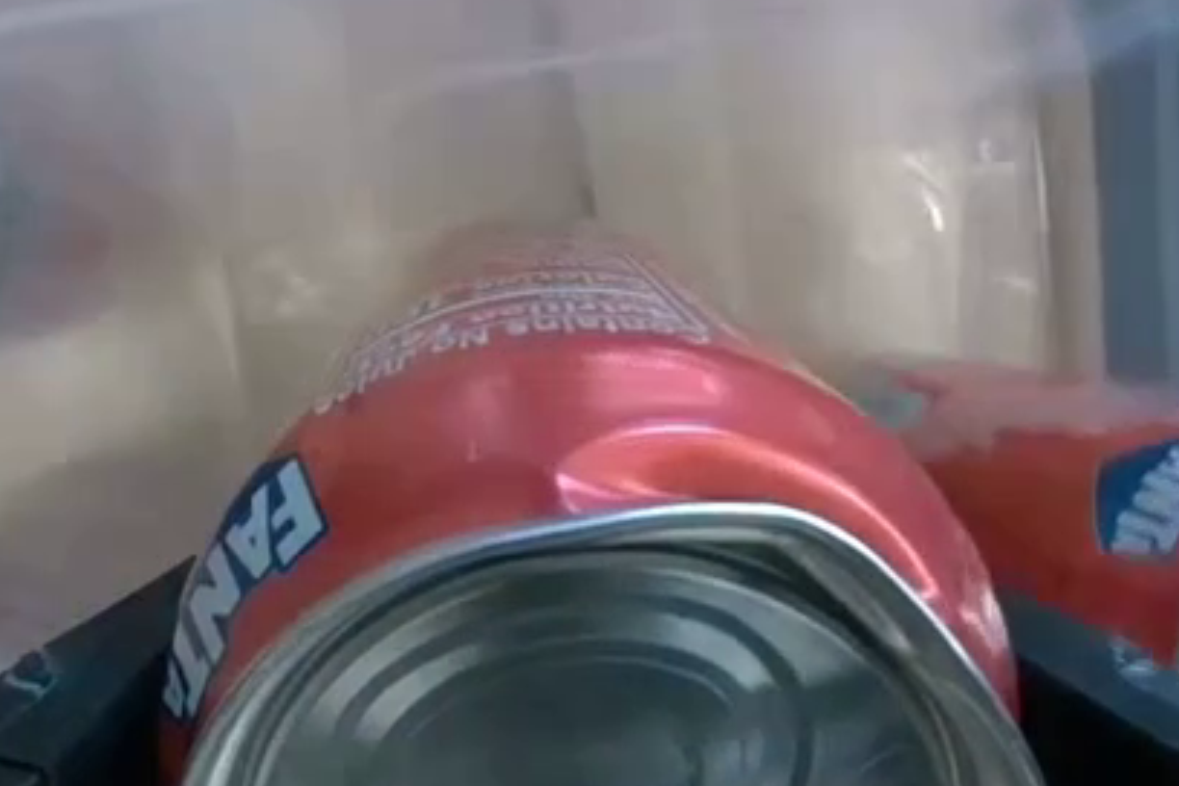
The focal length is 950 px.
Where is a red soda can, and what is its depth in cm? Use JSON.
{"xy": [570, 518], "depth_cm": 6.0}
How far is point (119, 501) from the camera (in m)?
0.229
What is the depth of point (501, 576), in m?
0.062
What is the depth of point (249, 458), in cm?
23.2
